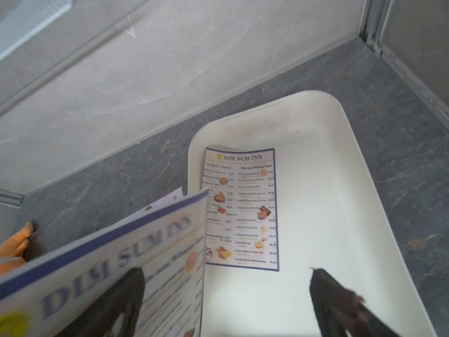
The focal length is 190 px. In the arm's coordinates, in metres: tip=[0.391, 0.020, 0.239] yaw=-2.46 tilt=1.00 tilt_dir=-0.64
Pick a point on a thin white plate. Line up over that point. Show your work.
Thin white plate: pixel (335, 234)
Going straight down, the gripper lands at: (284, 276)
Offset right in the picture ≈ 0.081 m
Offset up in the picture ≈ 0.052 m
Picture right, in the arm's axes = (cos(yaw), sin(yaw)) = (cos(-2.46), sin(-2.46)) = (-0.777, -0.630)
Picture up, in the arm's axes = (-sin(yaw), cos(yaw)) = (0.630, -0.777)
Move = offset right × picture right + offset up × picture up = 0.081 × (-0.777, -0.630) + 0.052 × (0.630, -0.777) = (-0.030, -0.091) m
Target = tip + move = (0.391, 0.020) + (-0.030, -0.091) = (0.361, -0.071) m
Length of the move = √((-0.030)² + (-0.091)²) = 0.096 m
Lined up already (within 0.02 m)? 0.096 ≥ 0.02, so no
